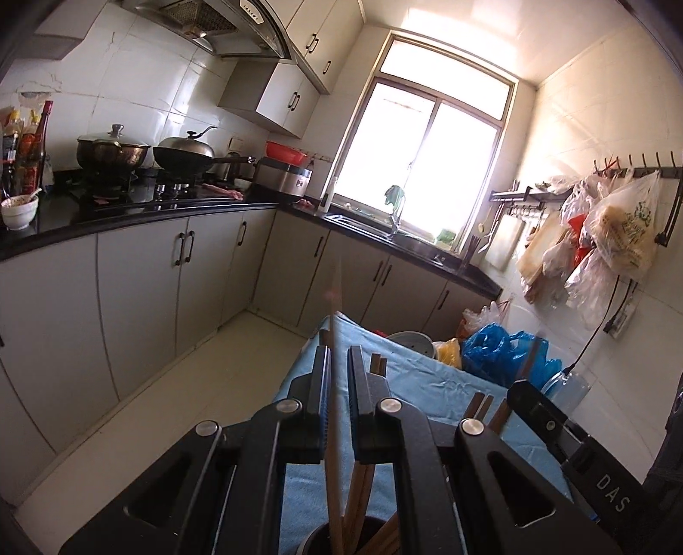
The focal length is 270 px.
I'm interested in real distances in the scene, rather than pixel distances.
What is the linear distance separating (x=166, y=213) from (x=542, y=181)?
162.5 cm

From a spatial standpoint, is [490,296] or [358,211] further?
[358,211]

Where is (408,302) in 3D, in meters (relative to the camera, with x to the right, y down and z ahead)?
(0.390, 0.143, 1.504)

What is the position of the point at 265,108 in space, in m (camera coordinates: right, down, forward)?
(-0.440, -0.986, 1.264)

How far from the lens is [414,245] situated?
1564 mm

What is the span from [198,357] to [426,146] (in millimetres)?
2120

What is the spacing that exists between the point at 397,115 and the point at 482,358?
189.2cm

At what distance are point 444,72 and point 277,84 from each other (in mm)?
1434

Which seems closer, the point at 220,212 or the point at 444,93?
the point at 220,212

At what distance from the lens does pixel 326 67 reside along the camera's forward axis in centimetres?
143.5

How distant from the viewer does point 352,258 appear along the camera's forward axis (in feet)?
4.949

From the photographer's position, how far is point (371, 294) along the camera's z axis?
1541mm

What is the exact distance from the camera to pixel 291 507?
185mm

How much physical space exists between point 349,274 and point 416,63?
1911 mm

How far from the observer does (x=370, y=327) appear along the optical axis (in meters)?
1.600

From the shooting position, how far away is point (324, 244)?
1.523m

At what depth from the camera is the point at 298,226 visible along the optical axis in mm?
1528

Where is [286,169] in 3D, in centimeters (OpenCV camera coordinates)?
(-31.4, -62.1, 141.0)

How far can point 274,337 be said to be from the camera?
1.602 m

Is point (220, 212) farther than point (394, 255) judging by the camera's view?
No

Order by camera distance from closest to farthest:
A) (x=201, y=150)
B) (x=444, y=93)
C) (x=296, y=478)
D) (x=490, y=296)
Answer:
(x=296, y=478)
(x=201, y=150)
(x=490, y=296)
(x=444, y=93)

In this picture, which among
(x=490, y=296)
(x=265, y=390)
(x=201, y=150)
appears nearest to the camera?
(x=201, y=150)

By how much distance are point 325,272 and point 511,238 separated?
3.907 feet
